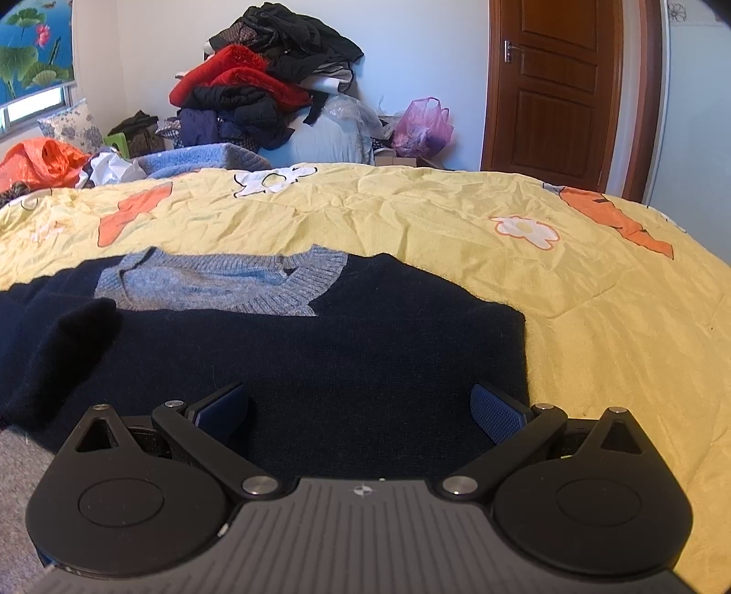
how far the bed at [457, 219] from the navy sweater at [319, 357]
Give it in centimeters. Roughly is fine. Use a full sentence.
From the bed at [457, 219] to the navy sweater at [319, 357] it is 19 cm.
How far is the bed at [457, 219] from where the picture was taken? Give it in centimeters. Roughly is fine. Use a full sentence.
The estimated depth of the bed at [457, 219] from the camera is 28 cm.
Can you tell me whether the point at [310, 151] or the navy sweater at [319, 357] is closer to the camera? Use a full sentence.
Depth-wise, of the point at [310, 151] and the navy sweater at [319, 357], the nearer is the navy sweater at [319, 357].
the depth at the point at [487, 202]? Give it in centimeters. Roughly is fine. Use a full sentence.
The estimated depth of the point at [487, 202] from the camera is 32 cm.
With the point at [535, 333] as zero, what's the depth of the point at [266, 47]? Give it in centimeters. Roughly is fine. Use a full sentence.
With the point at [535, 333] set to zero depth, the point at [266, 47] sits at 102 cm.
What depth would a depth sensor at the camera report for the point at [505, 270]? Give it in centimeters. Roughly is fine. Use a full sentence.
The distance between the lens and the point at [505, 270] is 22 cm.
